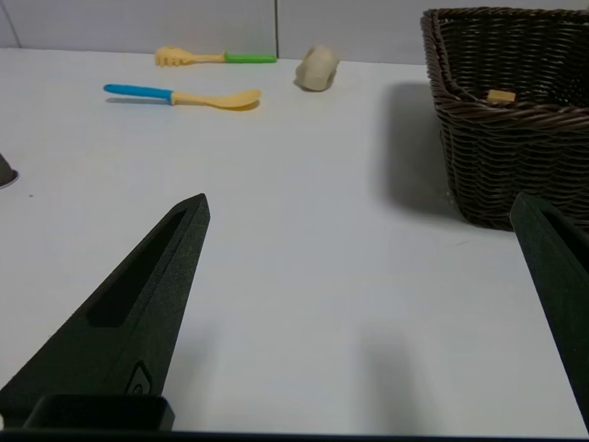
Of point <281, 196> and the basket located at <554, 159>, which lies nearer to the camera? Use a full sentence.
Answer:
Looking at point <281, 196> and the basket located at <554, 159>, the camera sits closer to the basket located at <554, 159>.
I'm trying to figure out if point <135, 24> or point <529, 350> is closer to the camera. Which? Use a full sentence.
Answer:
When point <135, 24> and point <529, 350> are compared by distance to the camera, the closer is point <529, 350>.
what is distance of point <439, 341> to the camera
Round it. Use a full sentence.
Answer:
Point <439, 341> sits 22cm from the camera.
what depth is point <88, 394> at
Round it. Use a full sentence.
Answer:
The image puts point <88, 394> at a depth of 6cm.
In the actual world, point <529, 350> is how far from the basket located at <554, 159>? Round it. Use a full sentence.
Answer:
In the real scene, point <529, 350> and the basket located at <554, 159> are separated by 12cm, point to point.
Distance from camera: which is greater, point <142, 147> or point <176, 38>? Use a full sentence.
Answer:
Measured from the camera, the farther of point <142, 147> and point <176, 38> is point <176, 38>.
